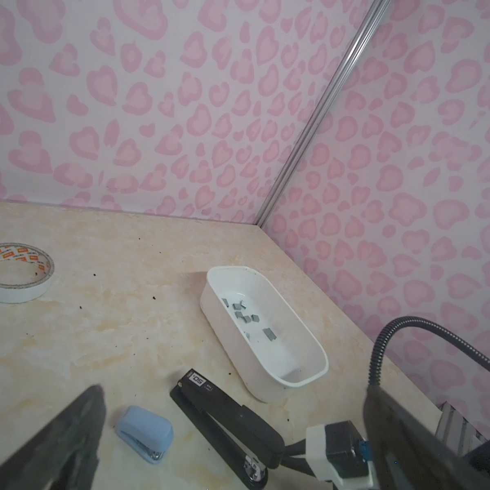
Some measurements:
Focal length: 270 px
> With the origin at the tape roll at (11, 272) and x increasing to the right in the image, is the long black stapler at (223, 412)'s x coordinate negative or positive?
Positive
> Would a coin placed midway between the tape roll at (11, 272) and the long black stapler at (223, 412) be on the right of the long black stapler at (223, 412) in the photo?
No
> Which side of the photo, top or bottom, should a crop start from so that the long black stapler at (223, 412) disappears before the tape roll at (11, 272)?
Bottom
